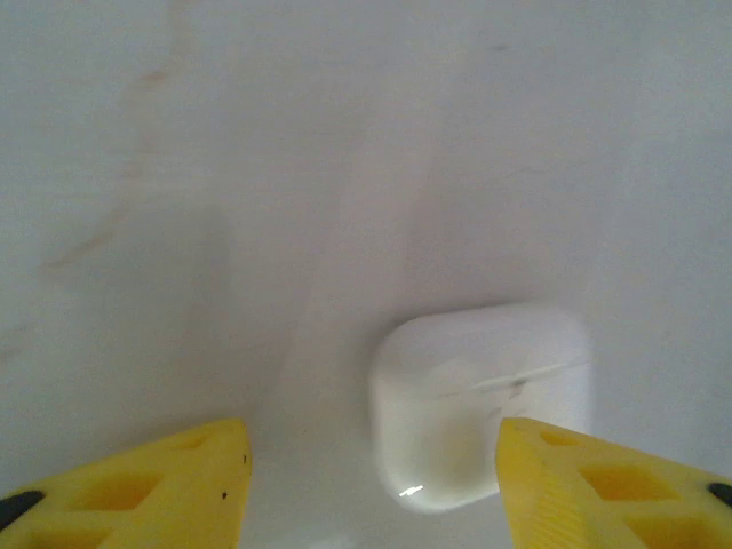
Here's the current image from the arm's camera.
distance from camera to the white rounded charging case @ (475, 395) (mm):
99
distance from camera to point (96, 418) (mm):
84
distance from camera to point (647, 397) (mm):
152
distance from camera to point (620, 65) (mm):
141
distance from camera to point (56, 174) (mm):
80
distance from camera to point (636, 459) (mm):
68
